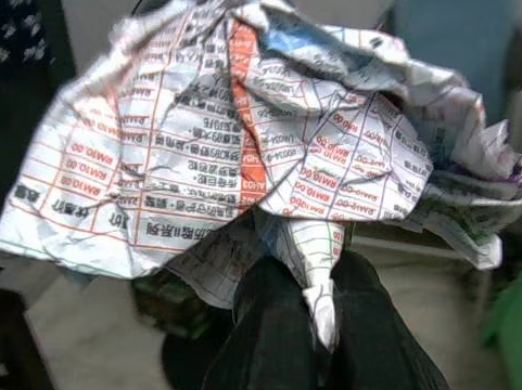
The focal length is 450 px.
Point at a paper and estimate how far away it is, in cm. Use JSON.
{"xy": [225, 105], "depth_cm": 9.7}
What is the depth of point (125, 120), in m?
0.10
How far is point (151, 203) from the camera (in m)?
0.09
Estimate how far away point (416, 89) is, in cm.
9.4
